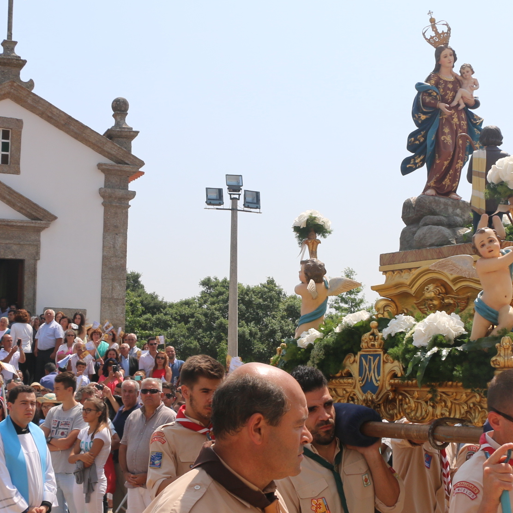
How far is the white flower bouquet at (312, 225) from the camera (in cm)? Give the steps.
Endpoints: (293, 231), (329, 220)
Physical span ≈ 32.5 cm
Span in pixels = √((329 - 293)² + (231 - 220)²) = 38 px
Focal length ≈ 970 px
Distance = focal length × physical span / span in pixels = 970 × 32.5 / 38 = 829.6 cm
